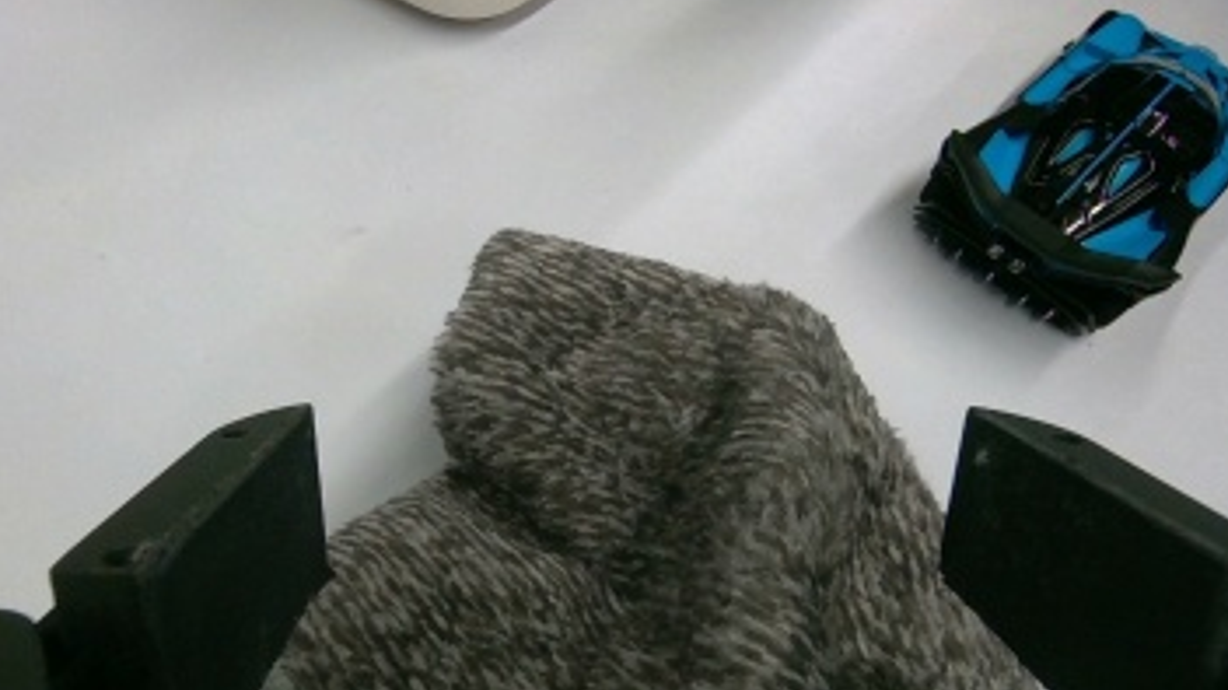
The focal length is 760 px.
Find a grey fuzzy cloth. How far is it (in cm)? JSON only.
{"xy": [634, 625], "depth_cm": 13.1}
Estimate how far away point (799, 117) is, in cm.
25.8
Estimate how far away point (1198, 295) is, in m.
0.230
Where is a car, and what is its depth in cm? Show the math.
Pixel: (1068, 190)
Endpoints: (1011, 102), (1191, 230)
Span in pixels = √((1191 - 1011)² + (230 - 102)²) = 221 px
Real span ≈ 6.1 cm
Depth = focal length · real span / span in pixels = 760 · 6.1 / 221 = 21.0 cm
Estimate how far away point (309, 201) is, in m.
0.230
